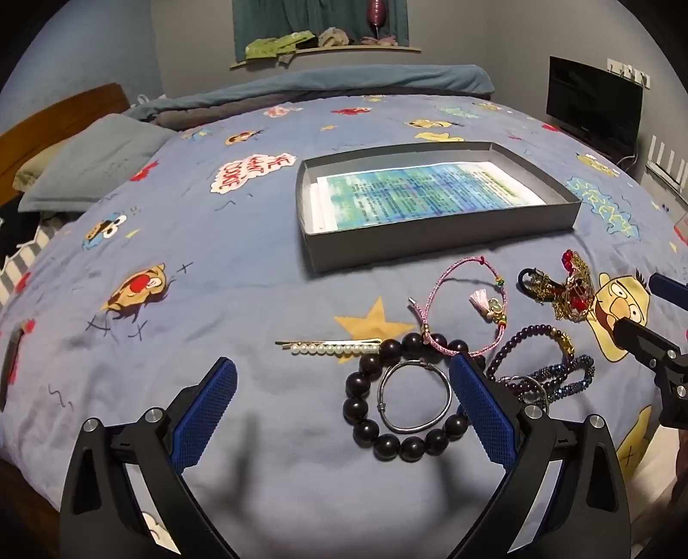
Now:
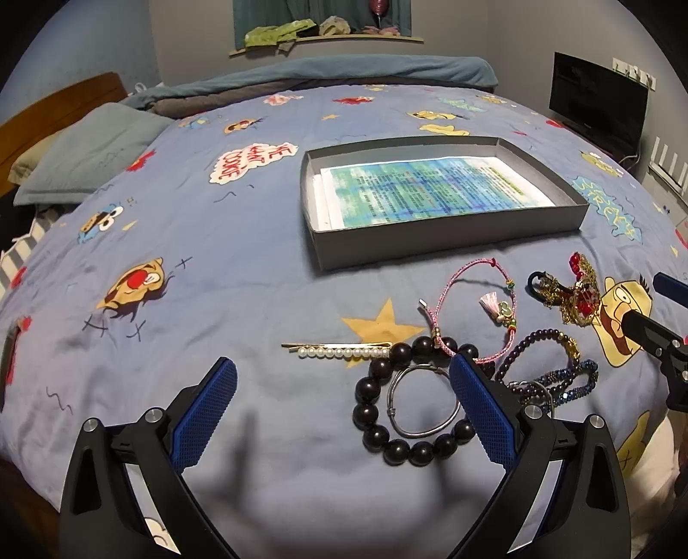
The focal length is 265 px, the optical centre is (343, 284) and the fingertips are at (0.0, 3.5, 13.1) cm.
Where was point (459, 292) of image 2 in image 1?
[449, 290]
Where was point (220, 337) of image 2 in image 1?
[218, 334]
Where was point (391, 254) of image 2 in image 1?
[383, 256]
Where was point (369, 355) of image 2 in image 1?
[359, 351]
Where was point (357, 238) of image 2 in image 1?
[348, 239]
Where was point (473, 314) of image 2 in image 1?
[463, 311]
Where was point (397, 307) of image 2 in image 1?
[387, 305]
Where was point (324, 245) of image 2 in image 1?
[317, 247]
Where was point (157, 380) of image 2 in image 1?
[157, 374]
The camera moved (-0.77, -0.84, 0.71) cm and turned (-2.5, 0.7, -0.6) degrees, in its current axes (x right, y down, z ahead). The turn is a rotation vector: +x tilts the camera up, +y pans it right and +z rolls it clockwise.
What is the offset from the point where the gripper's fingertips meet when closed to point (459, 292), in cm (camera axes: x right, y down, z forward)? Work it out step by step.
Match in image 1: (449, 290)
Lens distortion: too large to triangulate
Depth ≈ 17.7 cm
Right of the camera ≈ 8.3 cm
Down from the camera ≈ 0.6 cm
From the fingertips = (right, down, depth) − fingertips = (8.3, 0.6, 17.7) − (0.0, 3.5, 13.1) = (8.3, -2.9, 4.6) cm
Between the fingers? no
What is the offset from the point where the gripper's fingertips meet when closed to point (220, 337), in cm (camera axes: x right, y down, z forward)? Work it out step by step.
Match in image 1: (218, 334)
Lens distortion: small
With the camera's turn undone = (218, 334) rotated by (2.5, -0.7, 0.6) degrees = (214, 321)
Shift in y = 321 − 337 = -16 px
Pixels from centre = 321 − 284 = 37 px
Depth = (focal length × move down − pixels from centre × move ahead) ÷ shift = (265 × (-0.84) − 37 × 0.71) ÷ (-16) = (-222.6 − 26.27) ÷ (-16) = -248.87 ÷ (-16) = 15.6 cm
Right of the camera ≈ -8.0 cm
Down from the camera ≈ 3.4 cm
From the fingertips = (right, down, depth) − fingertips = (-8.0, 3.4, 15.6) − (0.0, 3.5, 13.1) = (-8.0, -0.1, 2.5) cm
Between the fingers? no
